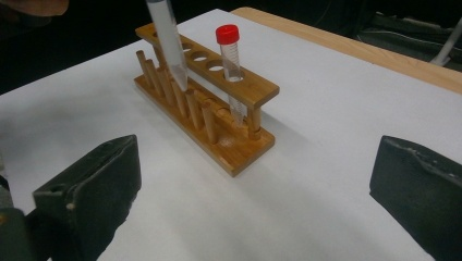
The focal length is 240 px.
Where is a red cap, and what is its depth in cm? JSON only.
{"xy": [227, 32], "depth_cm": 20.8}
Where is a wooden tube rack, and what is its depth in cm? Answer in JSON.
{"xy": [234, 145], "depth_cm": 27.0}
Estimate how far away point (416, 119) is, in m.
0.296
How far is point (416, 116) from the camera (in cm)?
29.9
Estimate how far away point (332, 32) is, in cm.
151.7
